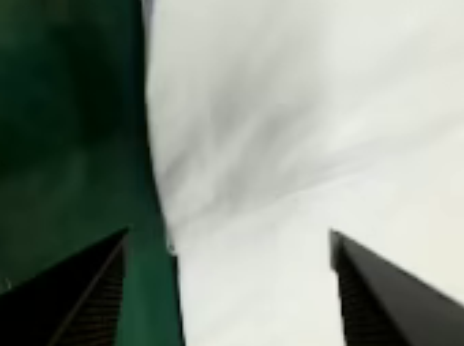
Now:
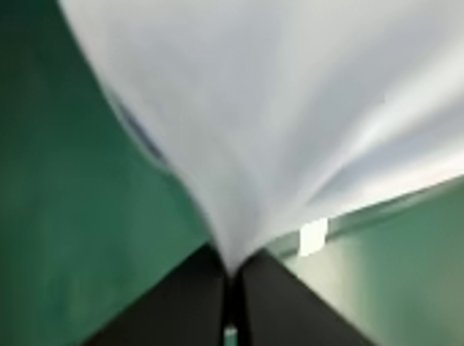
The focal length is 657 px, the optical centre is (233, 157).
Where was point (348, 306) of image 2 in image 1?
out of view
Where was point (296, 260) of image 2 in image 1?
out of view
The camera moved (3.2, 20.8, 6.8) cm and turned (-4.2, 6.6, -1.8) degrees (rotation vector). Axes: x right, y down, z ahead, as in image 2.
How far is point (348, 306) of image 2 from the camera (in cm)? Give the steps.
Same point in image 1: out of view, so can't triangulate
Depth ≈ 42.1 cm
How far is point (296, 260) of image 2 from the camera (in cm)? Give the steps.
Same point in image 1: out of view, so can't triangulate
Depth ≈ 38.1 cm
